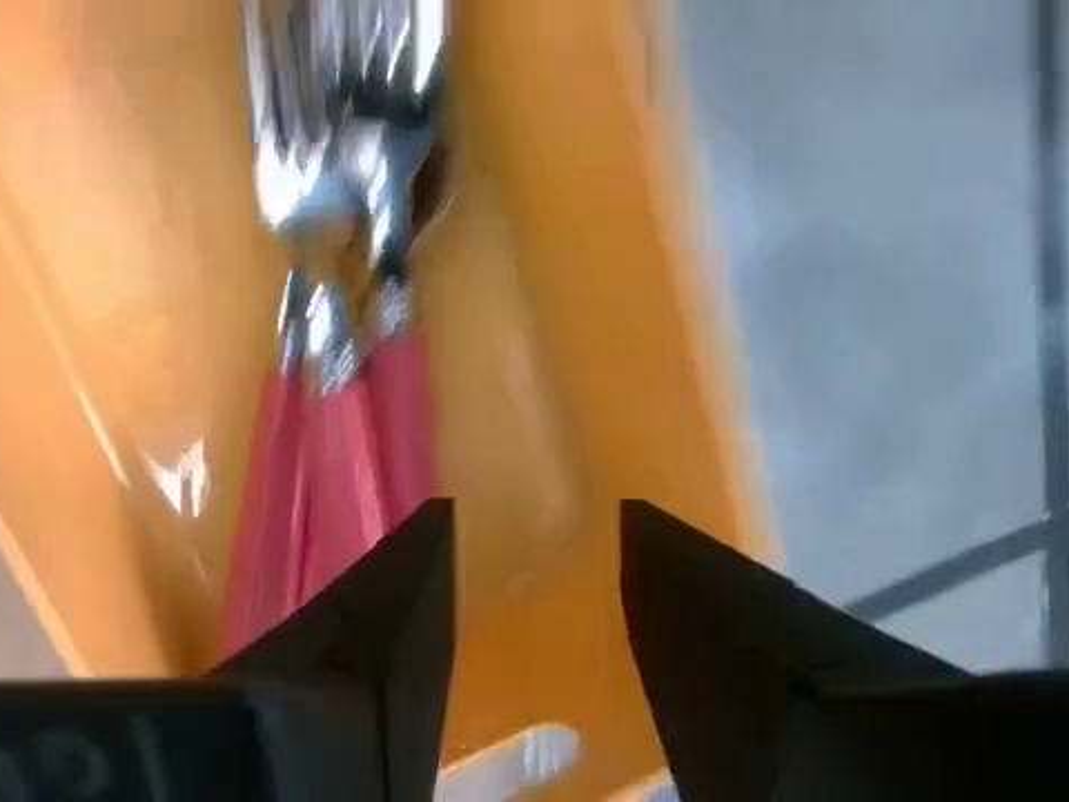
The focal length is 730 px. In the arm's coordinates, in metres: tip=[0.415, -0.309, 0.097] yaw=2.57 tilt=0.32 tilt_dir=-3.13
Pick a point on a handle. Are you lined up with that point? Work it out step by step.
Handle: at (266, 571)
Going straight down, the gripper lands at: (438, 419)
Offset right in the picture ≈ -0.044 m
Offset up in the picture ≈ -0.038 m
Picture right, in the arm's axes = (cos(yaw), sin(yaw)) = (cos(2.57), sin(2.57)) = (-0.841, 0.541)
Picture up, in the arm's axes = (-sin(yaw), cos(yaw)) = (-0.541, -0.841)
Move = offset right × picture right + offset up × picture up = -0.044 × (-0.841, 0.541) + (-0.038) × (-0.541, -0.841) = (0.058, 0.008) m
Target = tip + move = (0.415, -0.309) + (0.058, 0.008) = (0.473, -0.301) m
Distance to move = √(0.058² + 0.008²) = 0.059 m
Lined up (within 0.02 m)? 0.059 ≥ 0.02, so no
